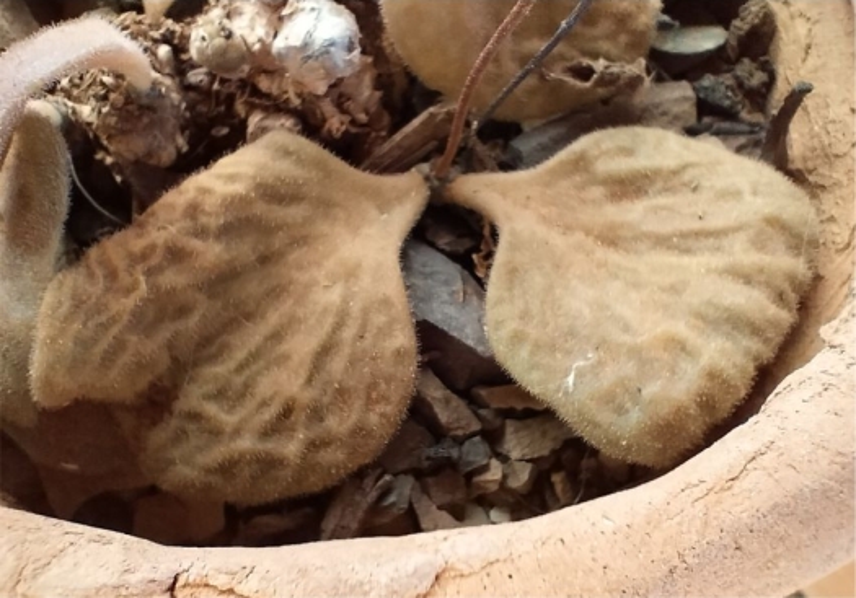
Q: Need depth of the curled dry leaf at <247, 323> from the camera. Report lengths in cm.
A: Approx. 13 cm
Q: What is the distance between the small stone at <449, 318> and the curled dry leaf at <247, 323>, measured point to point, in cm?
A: Approx. 2 cm
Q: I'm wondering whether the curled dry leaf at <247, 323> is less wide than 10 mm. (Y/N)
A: N
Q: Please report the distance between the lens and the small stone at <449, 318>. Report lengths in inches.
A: Approx. 6 in
